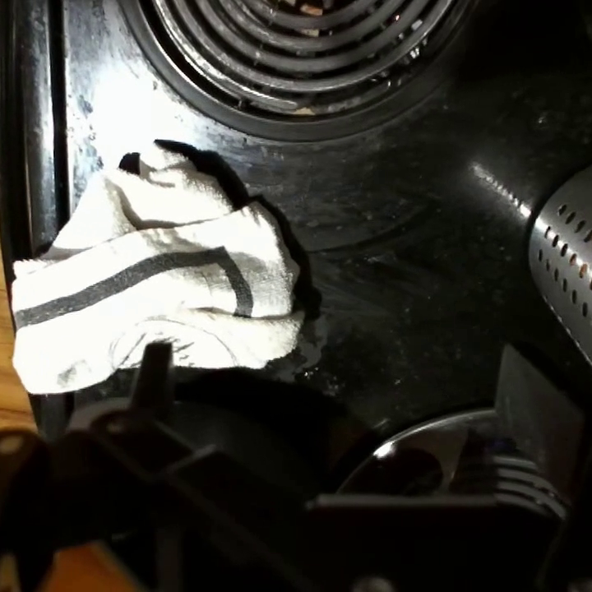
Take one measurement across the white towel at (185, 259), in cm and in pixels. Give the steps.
Actual size ≈ 18.7 cm
Edges: (14, 281), (285, 247)
Apparent size = √((285 - 14)² + (281 - 247)²) = 273 px
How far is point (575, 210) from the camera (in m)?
0.339
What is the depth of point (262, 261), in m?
0.399
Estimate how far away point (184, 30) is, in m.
0.368
